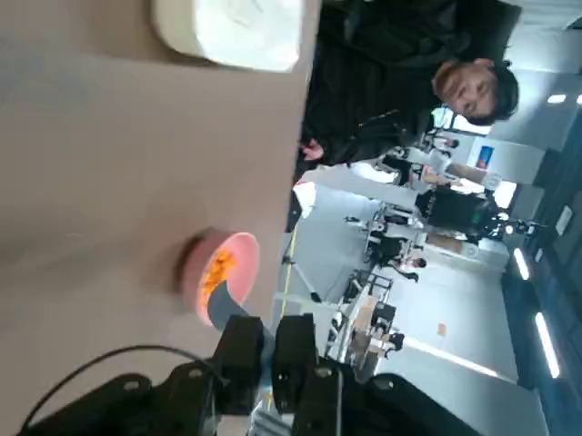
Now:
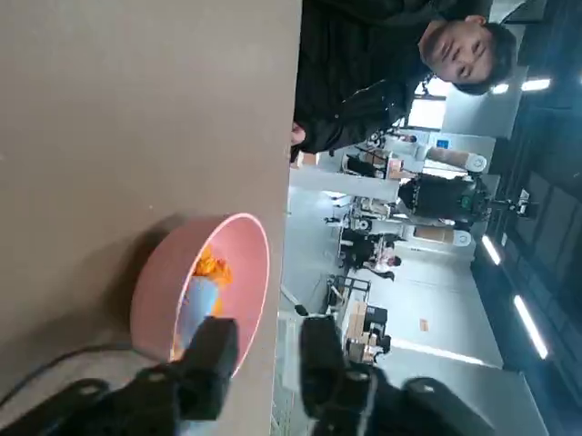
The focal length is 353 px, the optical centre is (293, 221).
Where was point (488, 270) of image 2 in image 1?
[517, 284]
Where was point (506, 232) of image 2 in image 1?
[542, 248]
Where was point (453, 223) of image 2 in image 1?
[464, 236]
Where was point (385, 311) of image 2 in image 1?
[393, 308]
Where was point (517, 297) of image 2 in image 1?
[539, 315]
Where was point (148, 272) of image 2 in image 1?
[192, 258]
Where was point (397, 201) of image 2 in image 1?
[414, 209]
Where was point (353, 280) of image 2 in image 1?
[376, 276]
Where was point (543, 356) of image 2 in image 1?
[555, 375]
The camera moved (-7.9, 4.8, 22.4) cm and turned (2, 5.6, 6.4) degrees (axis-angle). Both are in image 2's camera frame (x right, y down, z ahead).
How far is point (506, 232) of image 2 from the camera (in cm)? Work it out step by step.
Same point in image 1: (542, 248)
Lens distortion: small
Without the rotation = (542, 248) rotated by (-2, -5.6, -6.4) degrees = (496, 234)
Shift in x = 496 - 506 = -10 px
Pixels from centre = 496 - 293 = 203 px
Depth = (focal length · move right - pixels from centre · move ahead) / shift = (353 · (-7.9) - 203 · 22.4) / (-10) = (-2788.7 - 4547.2) / (-10) = -7335.9 / (-10) = 733.6 cm
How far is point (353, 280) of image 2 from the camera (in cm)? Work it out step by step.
Same point in image 1: (376, 276)
Lens distortion: small
Without the rotation = (376, 276) rotated by (-2, -5.6, -6.4) degrees = (347, 280)
Shift in x = 347 - 353 = -6 px, too small to triangulate
Depth ≈ 689.0 cm
